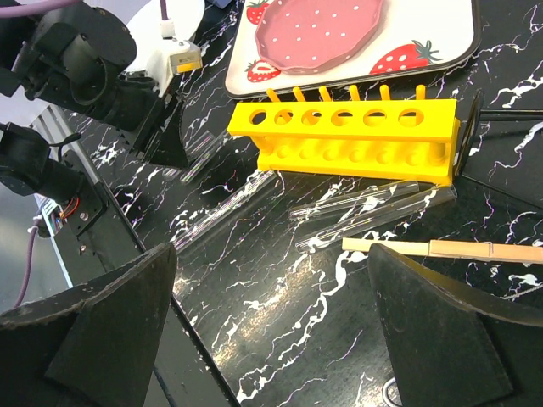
the point at (233, 341) distance from viewpoint (cm): 38
the point at (95, 323) depth (cm): 8
the point at (344, 393) depth value (cm): 31
the point at (145, 320) distance from viewpoint (cm): 11
camera distance the point at (144, 15) minus the point at (366, 83) (cm): 23
